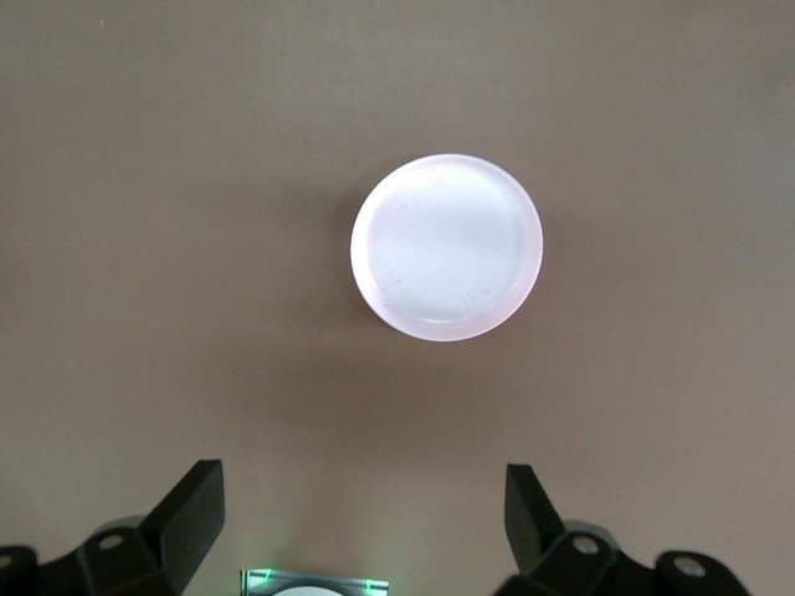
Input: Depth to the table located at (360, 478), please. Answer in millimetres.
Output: around 571 millimetres
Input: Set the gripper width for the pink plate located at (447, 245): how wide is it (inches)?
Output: around 7.3 inches
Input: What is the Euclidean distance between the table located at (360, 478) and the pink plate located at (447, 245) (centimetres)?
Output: around 29.8 centimetres
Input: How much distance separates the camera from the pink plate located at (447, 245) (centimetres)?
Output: around 47.9 centimetres
